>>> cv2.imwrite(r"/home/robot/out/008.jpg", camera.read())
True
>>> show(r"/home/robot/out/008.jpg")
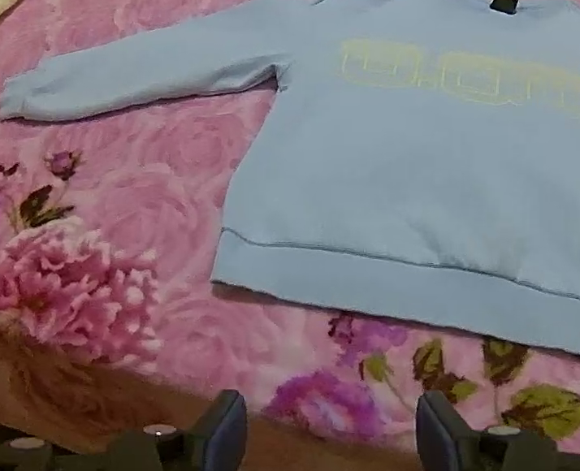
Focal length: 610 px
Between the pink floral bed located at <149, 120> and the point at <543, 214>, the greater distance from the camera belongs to the pink floral bed located at <149, 120>.
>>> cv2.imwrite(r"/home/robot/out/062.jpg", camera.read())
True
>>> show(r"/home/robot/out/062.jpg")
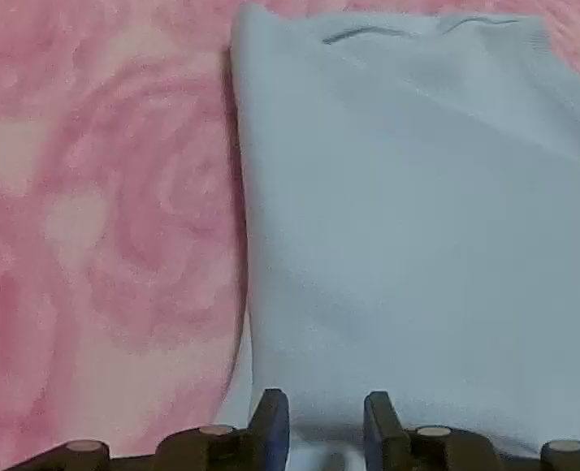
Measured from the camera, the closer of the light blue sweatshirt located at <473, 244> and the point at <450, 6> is the light blue sweatshirt located at <473, 244>.
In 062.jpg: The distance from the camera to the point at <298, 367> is 19 cm.
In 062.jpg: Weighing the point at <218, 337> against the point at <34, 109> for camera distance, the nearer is the point at <218, 337>.
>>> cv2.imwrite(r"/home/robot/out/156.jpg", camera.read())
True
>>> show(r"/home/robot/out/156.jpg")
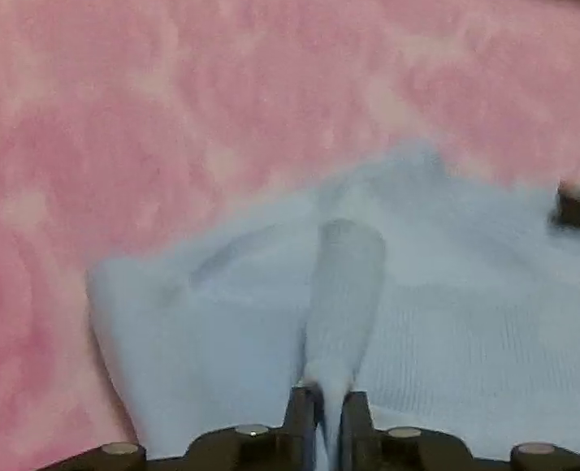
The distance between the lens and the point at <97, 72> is 34 cm.
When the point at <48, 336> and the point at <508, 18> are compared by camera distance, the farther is the point at <508, 18>.
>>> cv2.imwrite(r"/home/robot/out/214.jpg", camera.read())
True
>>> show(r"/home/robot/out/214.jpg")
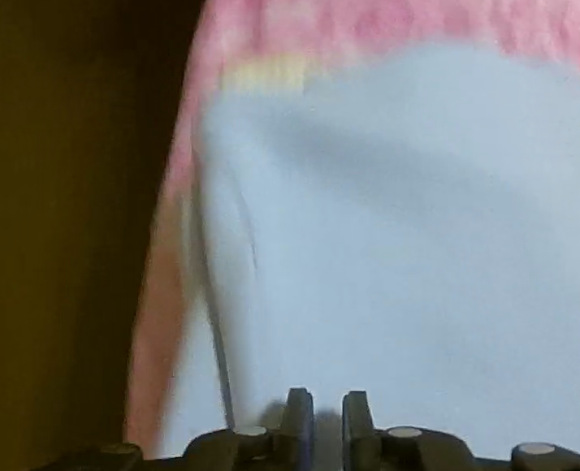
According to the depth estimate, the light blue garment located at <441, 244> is 21 cm from the camera.
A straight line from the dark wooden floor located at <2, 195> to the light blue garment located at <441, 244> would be 85 cm long.
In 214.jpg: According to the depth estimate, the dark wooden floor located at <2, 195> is 88 cm from the camera.
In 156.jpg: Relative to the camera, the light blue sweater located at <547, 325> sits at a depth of 23 cm.
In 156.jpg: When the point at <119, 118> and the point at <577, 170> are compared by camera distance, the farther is the point at <577, 170>.
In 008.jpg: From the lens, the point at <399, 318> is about 48 cm away.
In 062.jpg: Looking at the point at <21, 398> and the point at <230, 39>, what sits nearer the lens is the point at <21, 398>.
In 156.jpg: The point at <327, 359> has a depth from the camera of 19 cm.
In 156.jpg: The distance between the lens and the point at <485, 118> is 39 cm.
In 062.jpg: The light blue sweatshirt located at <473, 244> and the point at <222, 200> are 10 cm apart.
